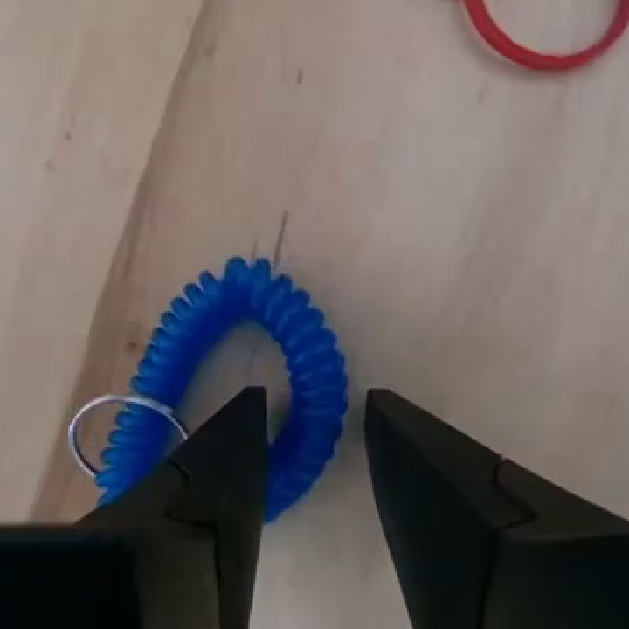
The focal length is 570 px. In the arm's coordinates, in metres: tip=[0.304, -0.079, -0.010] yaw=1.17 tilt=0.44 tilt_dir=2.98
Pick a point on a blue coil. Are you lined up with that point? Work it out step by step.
Blue coil: pixel (261, 376)
Spot straight below the gripper: (321, 418)
Error right in the picture ≈ -0.011 m
Error up in the picture ≈ 0.008 m
Picture right, in the arm's axes = (cos(yaw), sin(yaw)) = (cos(1.17), sin(1.17)) = (0.390, 0.921)
Picture up, in the arm's axes = (-sin(yaw), cos(yaw)) = (-0.921, 0.390)
Move = error right * picture right + error up * picture up = -0.011 * (0.390, 0.921) + 0.008 * (-0.921, 0.390) = (-0.012, -0.007) m
Goal = tip + move = (0.304, -0.079) + (-0.012, -0.007) = (0.292, -0.086) m
Distance to move = sqrt((-0.012)^2 + (-0.007)^2) = 0.014 m
Lined up (within 0.02 m)? 0.014 < 0.02, so yes
